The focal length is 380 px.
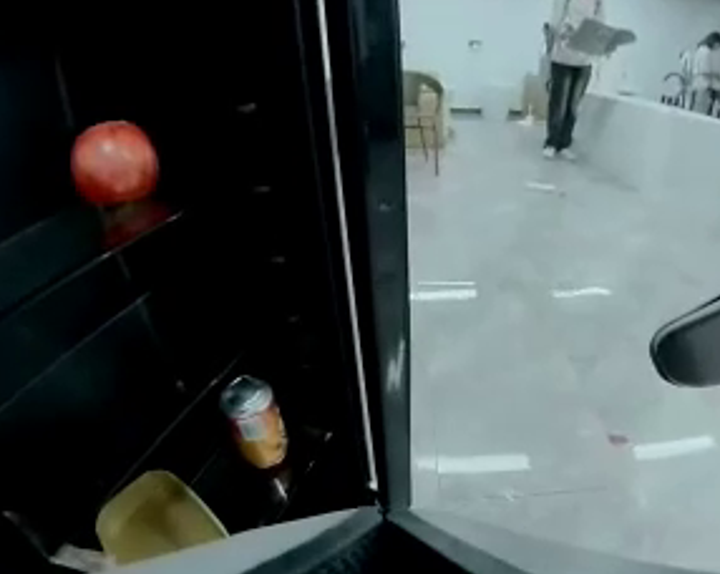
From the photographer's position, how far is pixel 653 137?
208.1 cm

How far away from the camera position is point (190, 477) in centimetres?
43.8

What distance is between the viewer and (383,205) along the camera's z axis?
315 millimetres

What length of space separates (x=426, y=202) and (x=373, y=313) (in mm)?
1806

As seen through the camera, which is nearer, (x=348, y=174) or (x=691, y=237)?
(x=348, y=174)

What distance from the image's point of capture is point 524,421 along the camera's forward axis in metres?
0.777

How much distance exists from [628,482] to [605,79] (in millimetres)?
4280

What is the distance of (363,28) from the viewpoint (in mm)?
244

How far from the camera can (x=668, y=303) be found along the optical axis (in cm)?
113.0

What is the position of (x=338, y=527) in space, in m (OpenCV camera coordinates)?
(-0.006, 0.063, 0.089)

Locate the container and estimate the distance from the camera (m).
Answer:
(159, 517), 0.372 m

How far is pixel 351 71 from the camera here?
0.845 feet

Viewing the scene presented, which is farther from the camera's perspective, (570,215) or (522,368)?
(570,215)

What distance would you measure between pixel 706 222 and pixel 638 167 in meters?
0.645

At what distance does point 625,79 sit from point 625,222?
2.814 meters

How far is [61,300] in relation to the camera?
0.370m

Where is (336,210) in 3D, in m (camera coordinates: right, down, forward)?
(-0.020, -0.065, 0.318)

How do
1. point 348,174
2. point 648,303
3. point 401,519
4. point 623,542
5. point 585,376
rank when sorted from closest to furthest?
point 401,519 → point 348,174 → point 623,542 → point 585,376 → point 648,303
